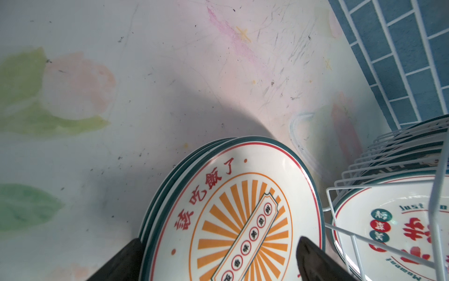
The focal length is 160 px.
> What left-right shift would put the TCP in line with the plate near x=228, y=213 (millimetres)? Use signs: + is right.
9
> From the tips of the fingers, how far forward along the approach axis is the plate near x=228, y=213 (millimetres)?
32
